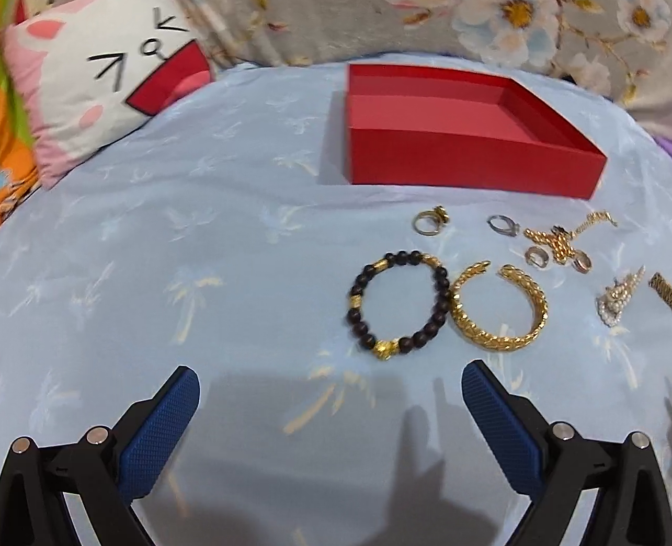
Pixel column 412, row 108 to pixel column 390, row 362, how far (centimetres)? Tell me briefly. Measured point to point, pixel column 412, row 108 and pixel column 390, row 362 are 33.5 centimetres apart.
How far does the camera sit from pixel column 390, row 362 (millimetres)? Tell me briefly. The z-distance from the camera to pixel column 390, row 362 is 148 millimetres.
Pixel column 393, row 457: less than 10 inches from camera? yep
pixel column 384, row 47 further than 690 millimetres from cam nope
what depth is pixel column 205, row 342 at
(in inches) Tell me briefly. The estimated depth of pixel column 205, row 342 from the camera is 6.2 inches.
